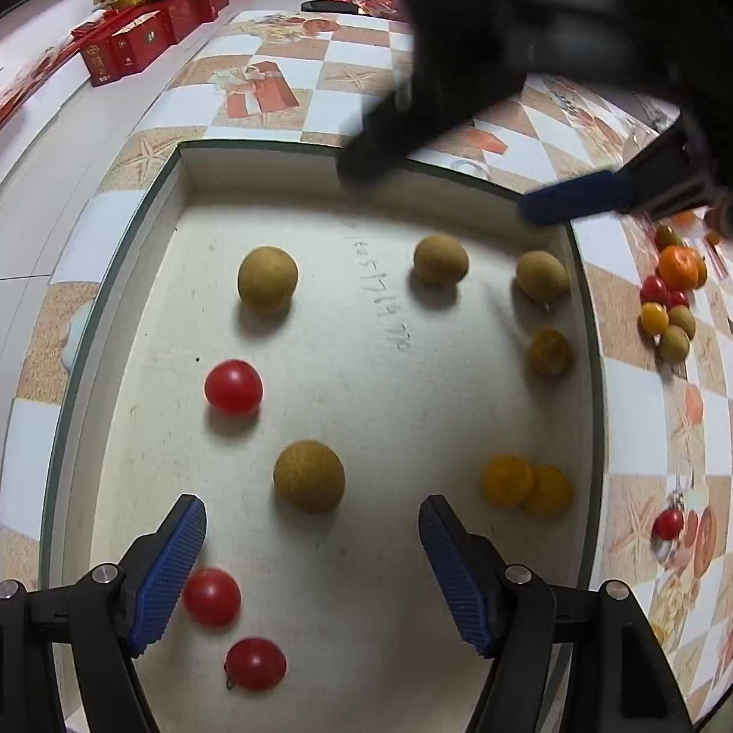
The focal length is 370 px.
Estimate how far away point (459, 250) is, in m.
0.143
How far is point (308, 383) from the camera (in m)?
0.149
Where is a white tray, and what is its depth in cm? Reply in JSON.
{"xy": [422, 387], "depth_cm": 15.0}
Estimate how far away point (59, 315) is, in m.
0.155
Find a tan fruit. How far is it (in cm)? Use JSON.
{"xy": [267, 280], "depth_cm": 13.5}
